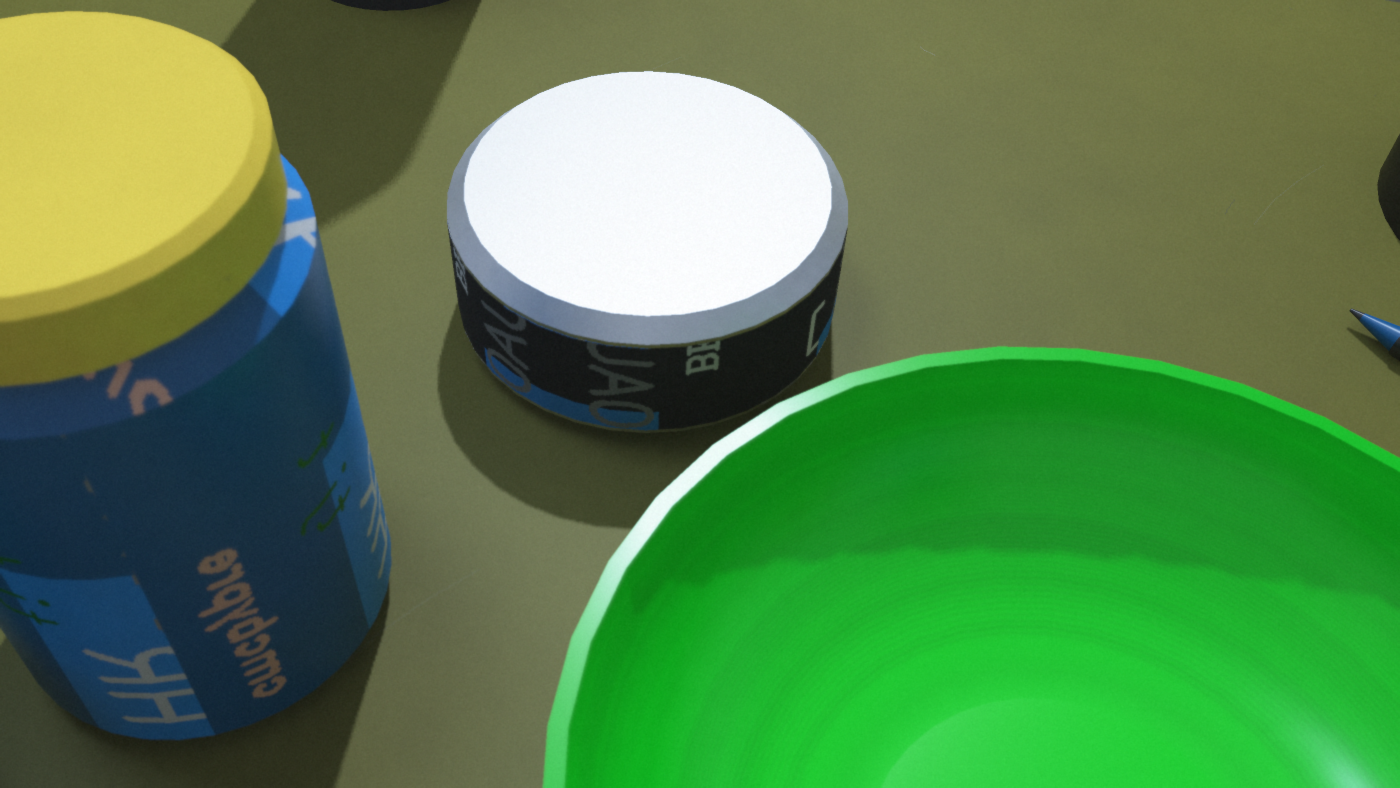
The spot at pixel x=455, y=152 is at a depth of thirty-four centimetres.
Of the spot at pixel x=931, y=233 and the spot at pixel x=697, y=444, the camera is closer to the spot at pixel x=697, y=444.
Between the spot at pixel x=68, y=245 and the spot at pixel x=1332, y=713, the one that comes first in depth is the spot at pixel x=68, y=245.
